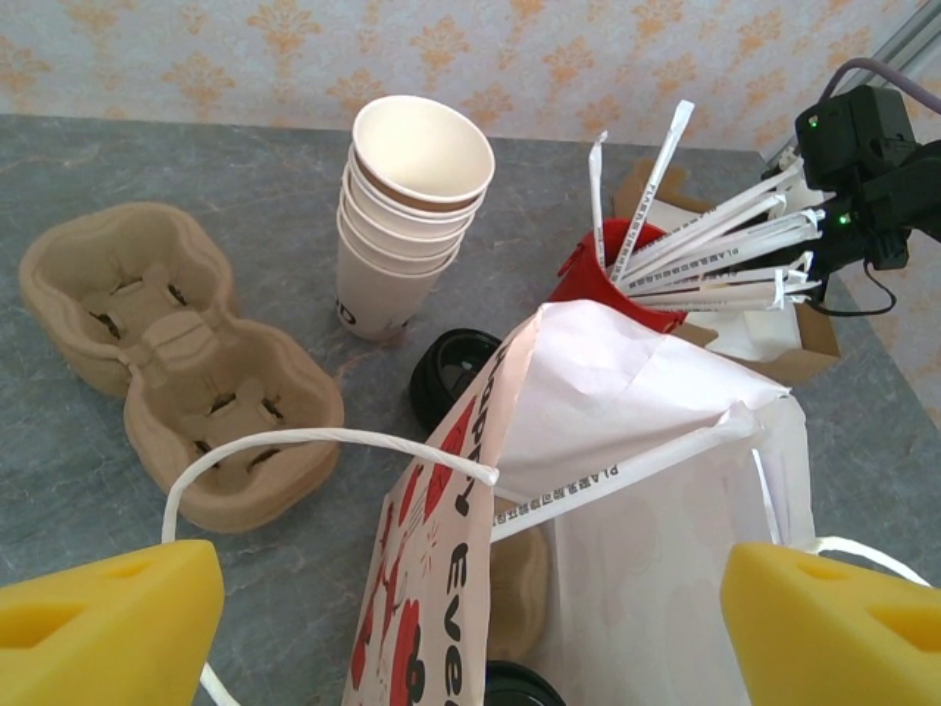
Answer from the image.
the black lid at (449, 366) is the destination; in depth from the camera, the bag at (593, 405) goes farther
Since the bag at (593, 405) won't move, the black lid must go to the right in the image to meet it.
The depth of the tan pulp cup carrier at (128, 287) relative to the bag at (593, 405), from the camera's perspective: farther.
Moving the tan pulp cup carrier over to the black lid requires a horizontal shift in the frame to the right.
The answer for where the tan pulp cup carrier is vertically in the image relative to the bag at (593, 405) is up.
